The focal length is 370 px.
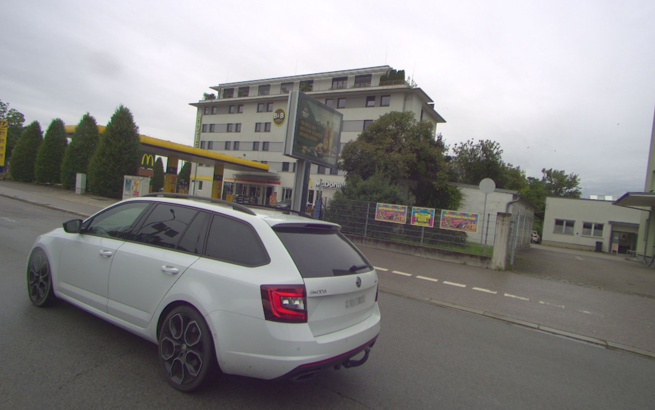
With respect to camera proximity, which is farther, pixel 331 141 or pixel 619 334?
pixel 331 141

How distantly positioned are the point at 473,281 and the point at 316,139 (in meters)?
10.5

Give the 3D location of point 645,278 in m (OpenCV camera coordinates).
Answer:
(11.54, 2.55, 12.92)

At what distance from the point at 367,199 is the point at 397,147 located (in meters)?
3.63

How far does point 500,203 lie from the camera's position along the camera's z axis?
16.6 meters

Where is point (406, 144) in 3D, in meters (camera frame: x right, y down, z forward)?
(3.61, -2.65, 16.62)

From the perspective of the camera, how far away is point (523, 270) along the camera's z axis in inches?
459

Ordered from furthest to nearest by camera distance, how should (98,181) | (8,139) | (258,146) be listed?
(258,146)
(8,139)
(98,181)

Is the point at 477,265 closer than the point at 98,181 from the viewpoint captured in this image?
Yes

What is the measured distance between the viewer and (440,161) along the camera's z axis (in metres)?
17.1

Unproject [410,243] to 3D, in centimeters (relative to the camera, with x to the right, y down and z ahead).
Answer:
(302, 133, 1312)

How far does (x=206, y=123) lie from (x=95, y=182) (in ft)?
125

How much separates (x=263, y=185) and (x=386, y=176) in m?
39.7

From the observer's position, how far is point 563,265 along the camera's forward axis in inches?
549

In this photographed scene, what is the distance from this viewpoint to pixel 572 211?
38.8m

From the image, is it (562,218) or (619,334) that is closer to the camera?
(619,334)

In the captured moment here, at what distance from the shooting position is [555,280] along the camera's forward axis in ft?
33.5

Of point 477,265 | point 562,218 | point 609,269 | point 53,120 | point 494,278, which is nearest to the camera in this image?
point 494,278

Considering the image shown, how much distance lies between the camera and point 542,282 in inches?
394

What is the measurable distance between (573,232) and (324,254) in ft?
148

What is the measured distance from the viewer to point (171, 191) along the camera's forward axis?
142 feet

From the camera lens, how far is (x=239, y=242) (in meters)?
2.86

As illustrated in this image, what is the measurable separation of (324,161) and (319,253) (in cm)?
1593
